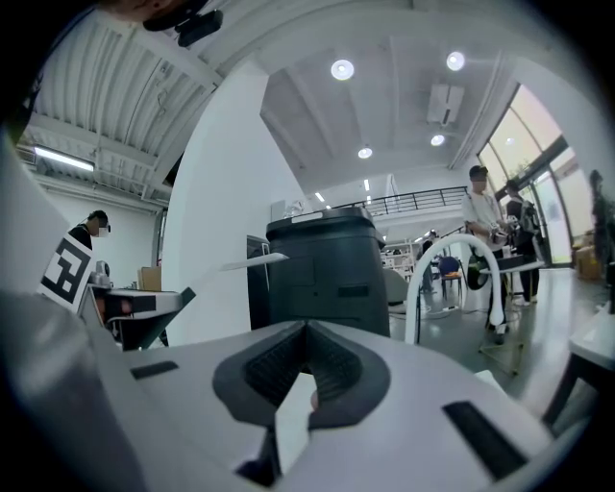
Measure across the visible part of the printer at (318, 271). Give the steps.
Physical size ~ 50.9 cm
Edges: (268, 273), (383, 270)
Size in the image = sqrt((383 - 268)**2 + (273 - 270)**2) = 115 px
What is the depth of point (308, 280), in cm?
57.6
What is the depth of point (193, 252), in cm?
33.4
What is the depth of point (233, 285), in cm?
44.0
